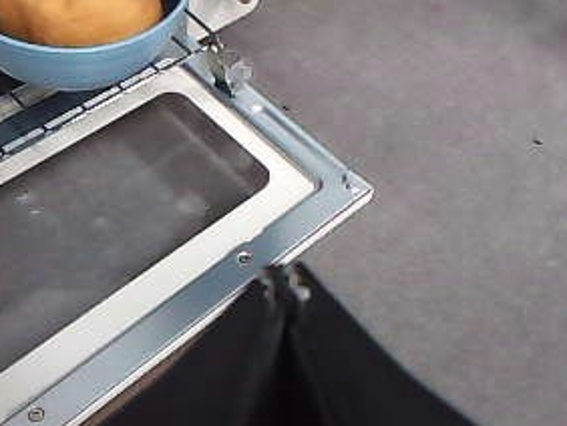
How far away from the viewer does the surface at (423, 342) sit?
approximately 0.499 meters
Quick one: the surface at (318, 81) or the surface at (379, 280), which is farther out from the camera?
the surface at (318, 81)
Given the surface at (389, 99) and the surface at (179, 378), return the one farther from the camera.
the surface at (389, 99)
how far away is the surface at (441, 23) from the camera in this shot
approximately 0.653 meters
